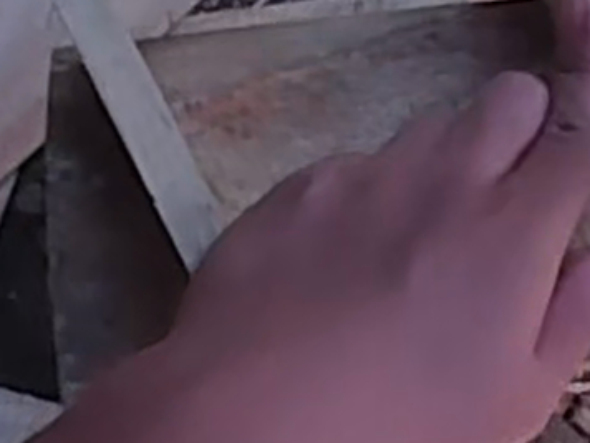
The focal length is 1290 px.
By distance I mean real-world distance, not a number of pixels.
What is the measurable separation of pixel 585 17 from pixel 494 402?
0.381ft

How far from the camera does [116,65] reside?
377 millimetres

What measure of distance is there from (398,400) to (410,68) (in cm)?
12.6

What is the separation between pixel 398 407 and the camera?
316mm

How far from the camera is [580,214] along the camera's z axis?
347 millimetres

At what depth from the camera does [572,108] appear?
36.2 cm

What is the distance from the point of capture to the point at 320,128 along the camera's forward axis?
40.1 cm

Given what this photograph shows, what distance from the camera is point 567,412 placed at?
1.602 feet

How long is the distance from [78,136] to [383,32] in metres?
0.10

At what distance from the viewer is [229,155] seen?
403 millimetres

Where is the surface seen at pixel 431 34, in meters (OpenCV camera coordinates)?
(0.043, -0.059, 0.403)

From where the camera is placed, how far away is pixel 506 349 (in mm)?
325

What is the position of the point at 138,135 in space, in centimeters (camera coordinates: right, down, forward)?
(-4.4, -2.4, 37.1)

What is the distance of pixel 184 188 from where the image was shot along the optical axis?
36.8 cm

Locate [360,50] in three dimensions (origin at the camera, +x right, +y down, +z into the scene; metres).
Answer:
(0.020, -0.054, 0.404)
